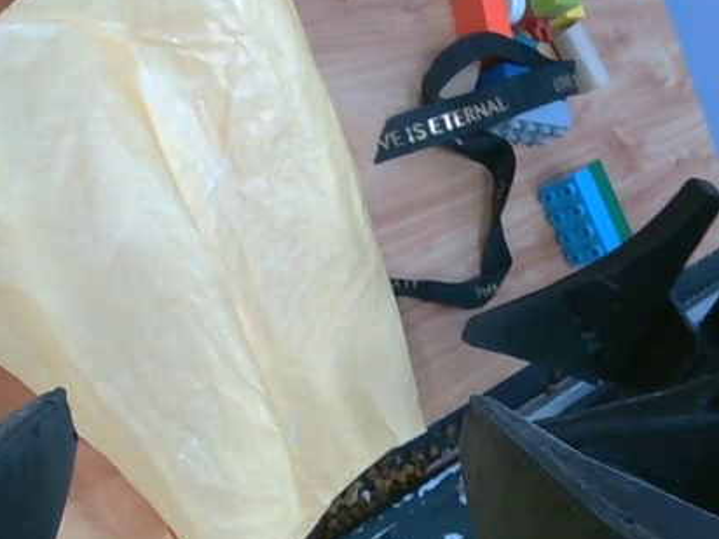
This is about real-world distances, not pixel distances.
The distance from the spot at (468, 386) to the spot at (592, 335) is 13 cm.
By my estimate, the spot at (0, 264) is 27 cm from the camera.
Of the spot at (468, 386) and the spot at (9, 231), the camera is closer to the spot at (9, 231).
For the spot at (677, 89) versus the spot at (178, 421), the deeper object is the spot at (677, 89).
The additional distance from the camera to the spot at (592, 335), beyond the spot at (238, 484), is 6 cm.
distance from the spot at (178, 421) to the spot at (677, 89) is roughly 61 cm
